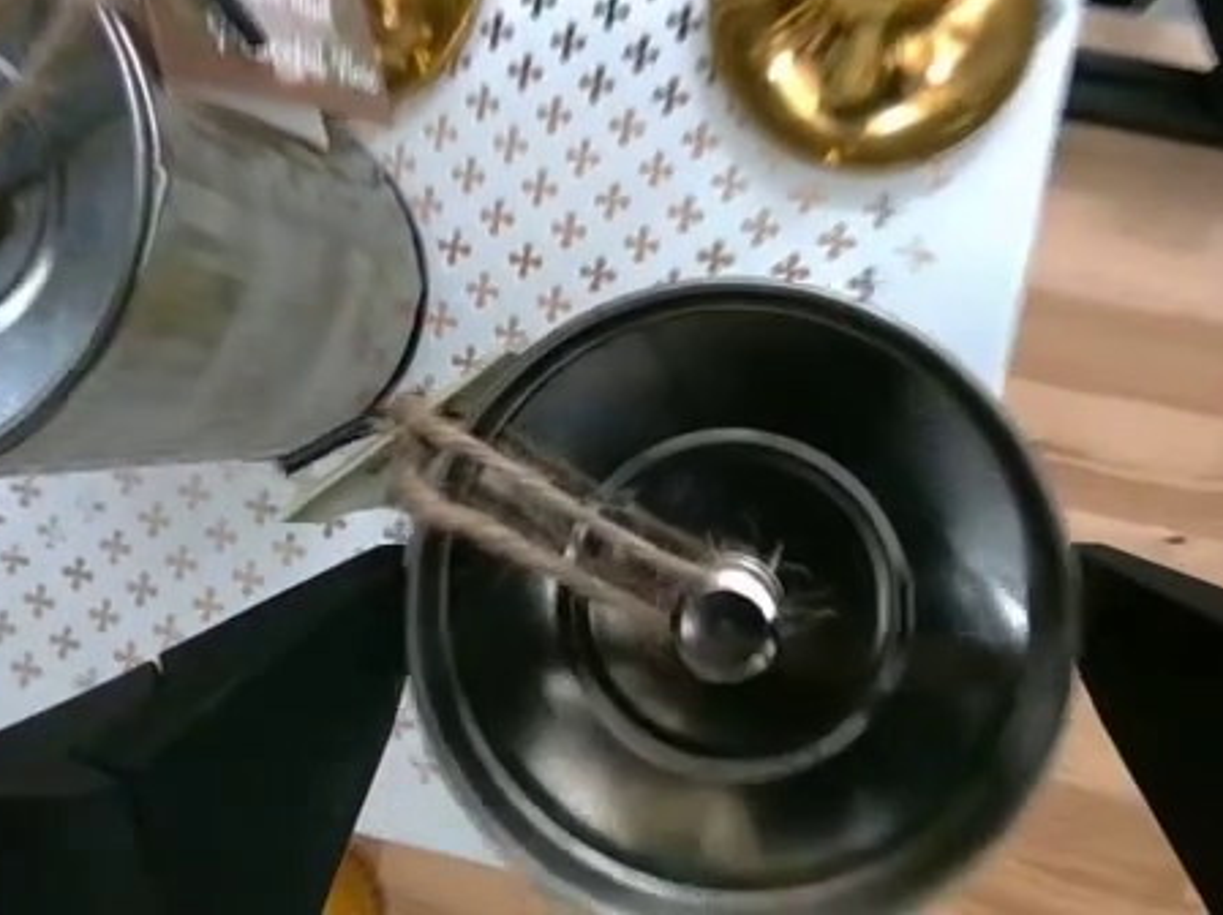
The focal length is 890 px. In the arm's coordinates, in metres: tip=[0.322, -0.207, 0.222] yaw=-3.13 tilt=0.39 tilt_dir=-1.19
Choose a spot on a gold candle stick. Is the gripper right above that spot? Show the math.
Gold candle stick: pixel (870, 25)
Spot straight below the gripper: (761, 577)
Gap right in the picture ≈ 0.017 m
Gap up in the picture ≈ 0.097 m
Picture right, in the arm's axes = (cos(yaw), sin(yaw)) = (cos(-3.13), sin(-3.13)) = (-1.000, -0.012)
Picture up, in the arm's axes = (-sin(yaw), cos(yaw)) = (0.012, -1.000)
Move = gap right × picture right + gap up × picture up = 0.017 × (-1.000, -0.012) + 0.097 × (0.012, -1.000) = (-0.016, -0.097) m
Goal = tip + move = (0.322, -0.207) + (-0.016, -0.097) = (0.306, -0.304) m
Length of the move = √((-0.016)² + (-0.097)²) = 0.098 m
Lined up (within 0.02 m)? 0.098 ≥ 0.02, so no
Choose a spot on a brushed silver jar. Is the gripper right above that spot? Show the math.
Brushed silver jar: pixel (151, 311)
Spot straight below the gripper: (761, 577)
Gap right in the picture ≈ -0.076 m
Gap up in the picture ≈ 0.033 m
Picture right, in the arm's axes = (cos(yaw), sin(yaw)) = (cos(-3.13), sin(-3.13)) = (-1.000, -0.012)
Picture up, in the arm's axes = (-sin(yaw), cos(yaw)) = (0.012, -1.000)
Move = gap right × picture right + gap up × picture up = -0.076 × (-1.000, -0.012) + 0.033 × (0.012, -1.000) = (0.076, -0.032) m
Goal = tip + move = (0.322, -0.207) + (0.076, -0.032) = (0.398, -0.239) m
Length of the move = √(0.076² + (-0.032)²) = 0.082 m
Lined up (within 0.02 m)? 0.082 ≥ 0.02, so no
